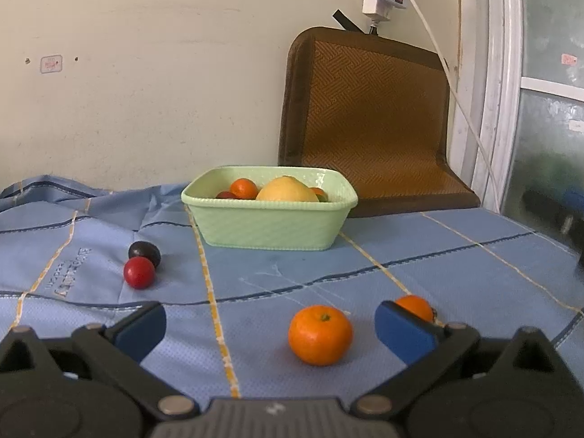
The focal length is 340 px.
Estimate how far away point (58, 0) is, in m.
0.307
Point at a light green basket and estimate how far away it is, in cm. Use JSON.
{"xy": [227, 223], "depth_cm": 31.0}
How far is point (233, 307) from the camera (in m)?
0.234
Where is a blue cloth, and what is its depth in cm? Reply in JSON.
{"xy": [47, 259], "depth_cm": 27.5}
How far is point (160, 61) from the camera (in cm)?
40.3
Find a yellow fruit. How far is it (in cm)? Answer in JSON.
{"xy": [285, 188], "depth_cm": 31.6}
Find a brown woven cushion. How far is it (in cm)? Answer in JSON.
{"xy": [365, 113], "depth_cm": 51.9}
